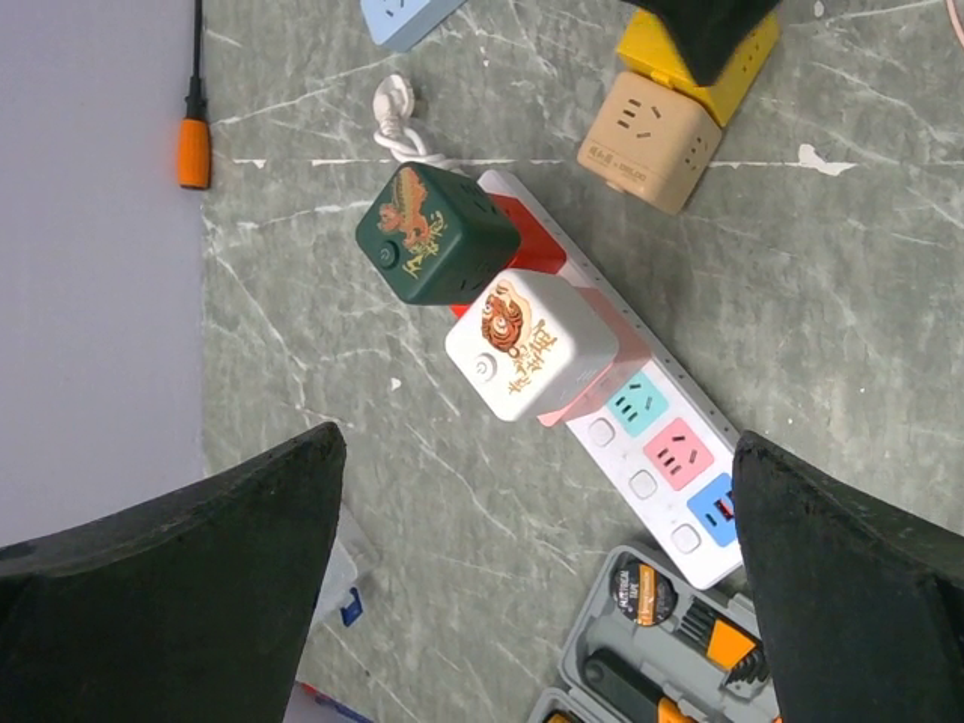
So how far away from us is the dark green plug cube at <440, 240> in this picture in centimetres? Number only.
32.0

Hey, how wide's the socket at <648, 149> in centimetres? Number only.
6.8

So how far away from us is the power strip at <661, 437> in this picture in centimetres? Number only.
39.8

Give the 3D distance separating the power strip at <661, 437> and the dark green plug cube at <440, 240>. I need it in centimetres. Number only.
17.8

